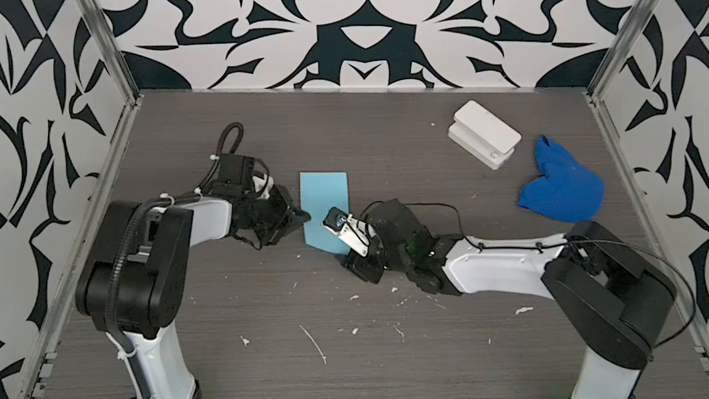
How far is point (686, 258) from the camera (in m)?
0.963
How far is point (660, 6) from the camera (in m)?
1.057
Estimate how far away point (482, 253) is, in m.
0.624
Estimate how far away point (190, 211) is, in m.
0.560
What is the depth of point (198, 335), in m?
0.854
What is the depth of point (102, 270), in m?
0.511
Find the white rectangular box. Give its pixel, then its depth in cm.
(485, 136), 107.1 cm
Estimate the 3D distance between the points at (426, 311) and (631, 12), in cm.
81.4
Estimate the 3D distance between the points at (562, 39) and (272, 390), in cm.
97.9
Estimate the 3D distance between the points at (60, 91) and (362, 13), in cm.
65.7
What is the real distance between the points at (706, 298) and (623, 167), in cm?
33.6
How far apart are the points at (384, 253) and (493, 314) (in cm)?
26.6
